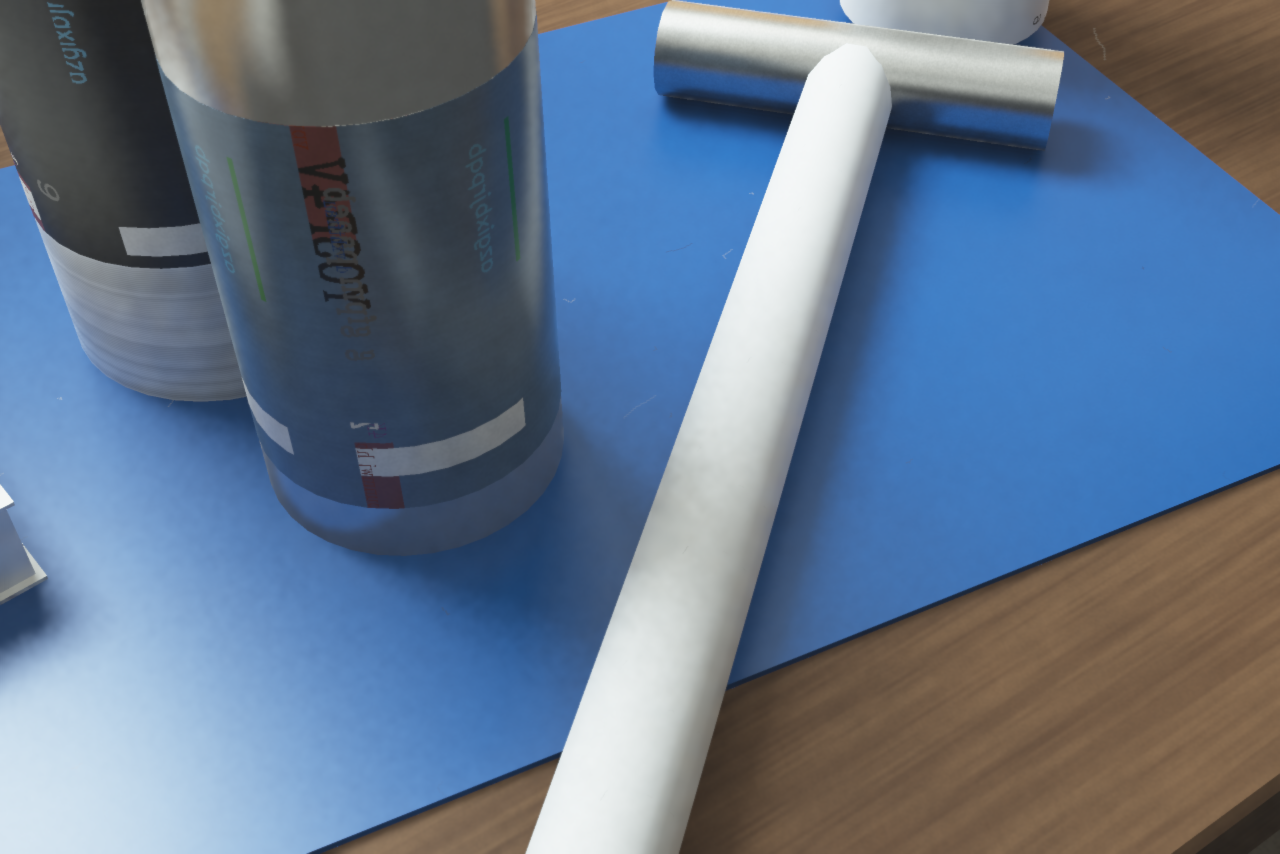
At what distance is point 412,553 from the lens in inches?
12.69

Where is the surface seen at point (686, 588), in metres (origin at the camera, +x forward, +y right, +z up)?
(0.283, 0.009, -0.030)

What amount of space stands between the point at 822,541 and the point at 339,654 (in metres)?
0.103

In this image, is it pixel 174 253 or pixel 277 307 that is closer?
pixel 277 307

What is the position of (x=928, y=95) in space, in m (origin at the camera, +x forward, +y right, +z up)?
(0.412, 0.078, 0.090)

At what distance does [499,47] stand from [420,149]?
0.071 feet

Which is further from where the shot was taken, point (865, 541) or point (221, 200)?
point (865, 541)

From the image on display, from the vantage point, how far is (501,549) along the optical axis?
0.324 m

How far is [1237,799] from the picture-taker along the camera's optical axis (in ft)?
0.924

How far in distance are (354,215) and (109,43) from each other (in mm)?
71

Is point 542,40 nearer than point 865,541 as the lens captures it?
No

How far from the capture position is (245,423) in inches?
13.83

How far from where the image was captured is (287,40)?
235 mm

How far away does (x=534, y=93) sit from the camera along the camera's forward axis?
0.896 feet

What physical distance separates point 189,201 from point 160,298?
0.092 ft

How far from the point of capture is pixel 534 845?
9.92 inches

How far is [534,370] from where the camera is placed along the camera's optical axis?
1.014 ft
